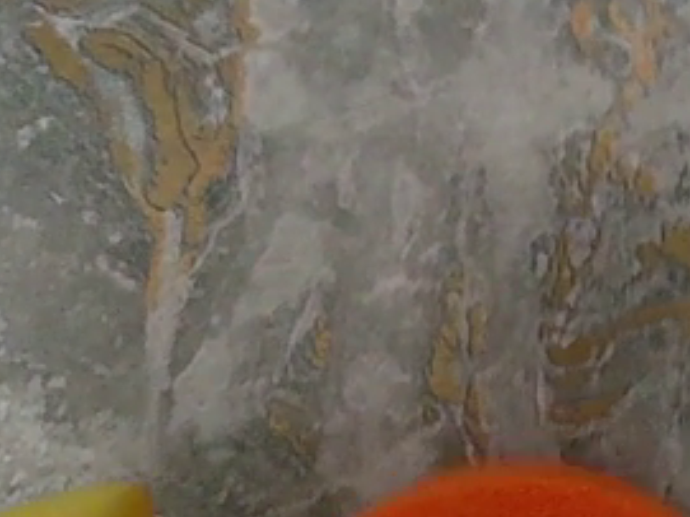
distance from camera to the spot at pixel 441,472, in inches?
Approximately 4.1 inches
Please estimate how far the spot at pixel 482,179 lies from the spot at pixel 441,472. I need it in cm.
Approximately 3.0 centimetres
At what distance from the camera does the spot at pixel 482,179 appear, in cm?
Approximately 10.3 centimetres
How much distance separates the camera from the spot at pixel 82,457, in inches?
Approximately 4.5 inches
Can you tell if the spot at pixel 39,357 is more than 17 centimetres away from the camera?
No
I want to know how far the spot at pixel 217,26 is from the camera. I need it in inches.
Approximately 4.3 inches
